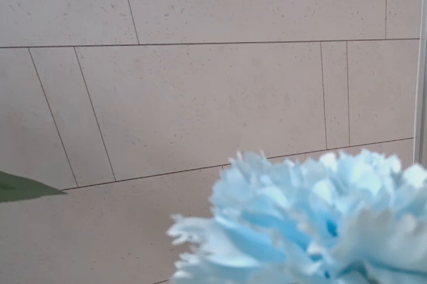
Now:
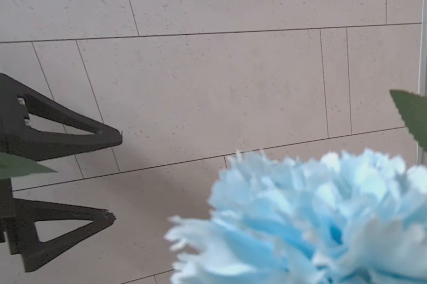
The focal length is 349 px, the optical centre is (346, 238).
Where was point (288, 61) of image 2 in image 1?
[289, 72]
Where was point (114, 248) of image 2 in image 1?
[108, 258]
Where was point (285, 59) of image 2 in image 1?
[286, 71]
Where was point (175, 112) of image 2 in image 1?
[173, 121]
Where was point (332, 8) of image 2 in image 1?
[333, 21]
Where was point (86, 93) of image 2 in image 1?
[83, 100]
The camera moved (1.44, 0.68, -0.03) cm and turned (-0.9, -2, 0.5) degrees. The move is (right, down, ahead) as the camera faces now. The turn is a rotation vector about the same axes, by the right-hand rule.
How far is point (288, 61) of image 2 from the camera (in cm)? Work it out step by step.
Same point in image 1: (289, 72)
Lens distortion: small, but non-square pixels can throw off triangulation
Estimated depth ≈ 45.5 cm
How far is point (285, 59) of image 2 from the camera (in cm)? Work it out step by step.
Same point in image 1: (286, 71)
Lens distortion: small, but non-square pixels can throw off triangulation
Estimated depth ≈ 45.3 cm
